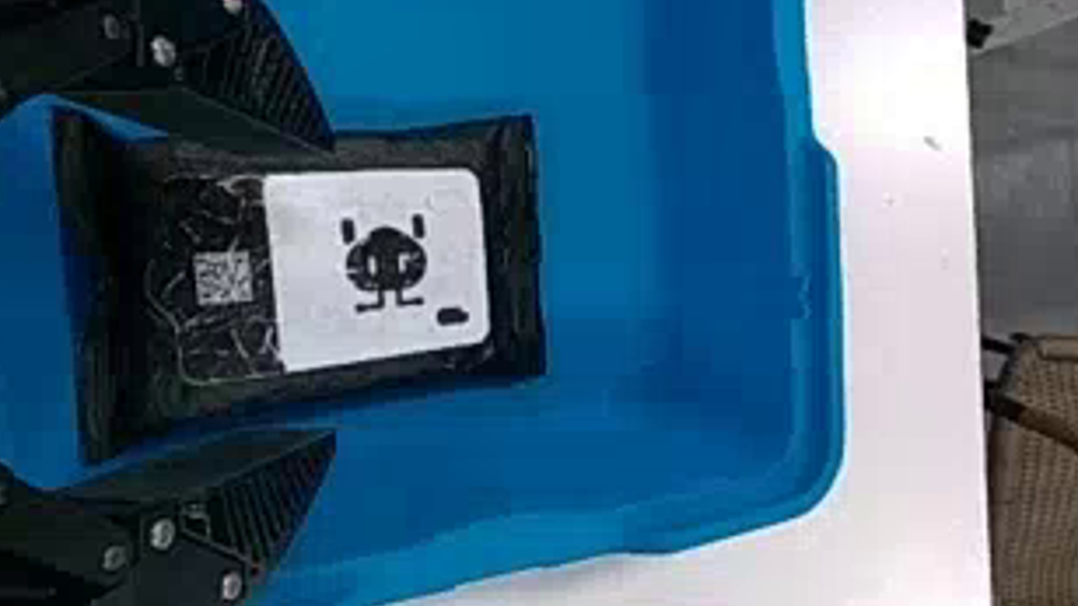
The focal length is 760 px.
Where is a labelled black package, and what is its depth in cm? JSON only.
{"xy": [302, 278], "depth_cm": 21.5}
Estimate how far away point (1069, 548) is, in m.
1.061
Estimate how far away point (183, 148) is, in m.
0.202
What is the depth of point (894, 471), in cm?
37.5
